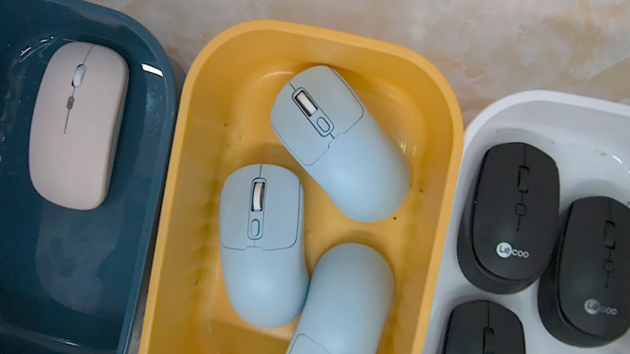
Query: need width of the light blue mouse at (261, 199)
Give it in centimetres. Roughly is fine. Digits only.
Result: 5
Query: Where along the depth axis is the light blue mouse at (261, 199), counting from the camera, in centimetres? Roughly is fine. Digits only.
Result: 27
